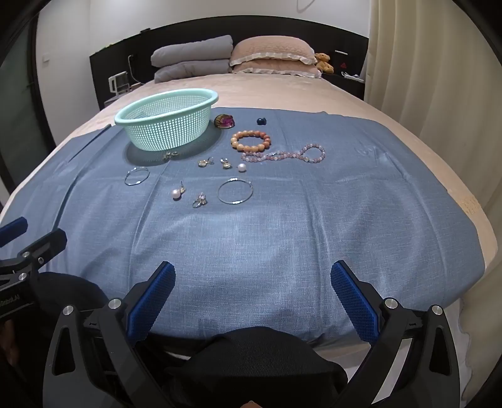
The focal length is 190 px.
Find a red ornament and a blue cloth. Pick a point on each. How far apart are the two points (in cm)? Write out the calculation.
Red ornament: at (223, 121), depth ≈ 37.7 cm
Blue cloth: at (282, 220), depth ≈ 20.8 cm
Gap across the image ≈ 21.6 cm
Depth gap = 37.7 - 20.8 = 16.9 cm
Total distance = sqrt(gap across the image^2 + depth gap^2) = sqrt(21.6^2 + 16.9^2) = 27.4 cm
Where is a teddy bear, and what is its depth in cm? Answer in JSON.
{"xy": [323, 62], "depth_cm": 129.8}
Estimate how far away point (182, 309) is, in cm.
15.1
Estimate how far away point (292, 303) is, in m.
0.154
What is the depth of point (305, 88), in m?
0.737
